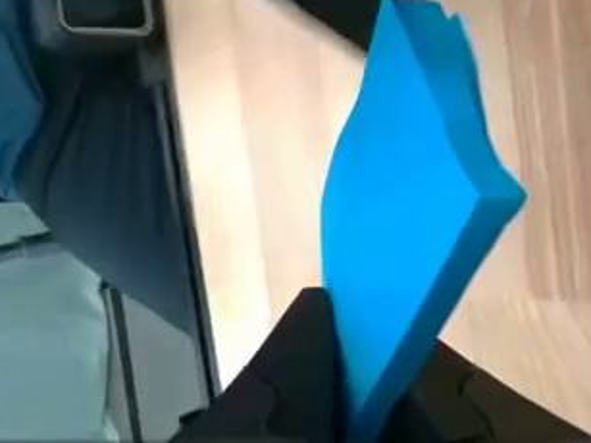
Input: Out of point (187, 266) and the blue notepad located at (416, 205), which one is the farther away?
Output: Point (187, 266)
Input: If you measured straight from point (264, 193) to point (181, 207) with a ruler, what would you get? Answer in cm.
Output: 6.3 cm
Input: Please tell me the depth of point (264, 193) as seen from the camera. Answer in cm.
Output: 25.3 cm
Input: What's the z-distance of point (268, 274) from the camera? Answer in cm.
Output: 25.9 cm
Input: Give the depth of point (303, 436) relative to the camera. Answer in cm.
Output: 6.0 cm
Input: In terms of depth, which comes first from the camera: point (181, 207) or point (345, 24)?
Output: Point (345, 24)
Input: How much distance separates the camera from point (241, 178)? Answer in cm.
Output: 26.2 cm
